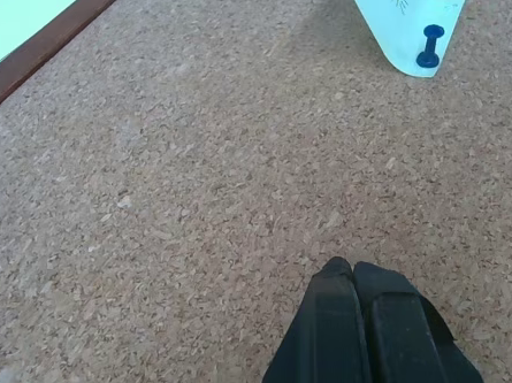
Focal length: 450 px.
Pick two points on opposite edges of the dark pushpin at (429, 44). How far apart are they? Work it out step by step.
Physical size ≈ 1.3 cm
Endpoints: (426, 66), (433, 24)
Apparent size = √((433 − 426)² + (66 − 24)²) = 43 px
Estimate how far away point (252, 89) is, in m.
0.16
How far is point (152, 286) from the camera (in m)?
0.11
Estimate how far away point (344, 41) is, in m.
0.17
